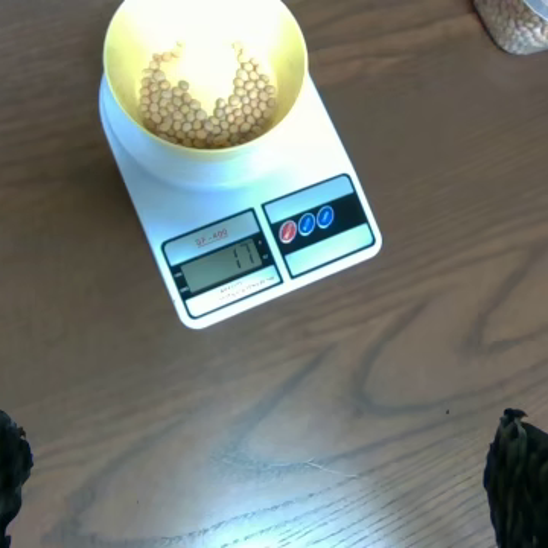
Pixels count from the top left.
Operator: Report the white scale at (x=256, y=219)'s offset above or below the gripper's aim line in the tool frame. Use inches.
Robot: down by 1.7
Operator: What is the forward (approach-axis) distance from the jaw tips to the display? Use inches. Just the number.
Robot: 9.2
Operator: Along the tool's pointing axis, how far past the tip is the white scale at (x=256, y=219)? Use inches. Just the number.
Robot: 9.8
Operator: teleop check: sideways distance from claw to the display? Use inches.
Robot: left by 0.7
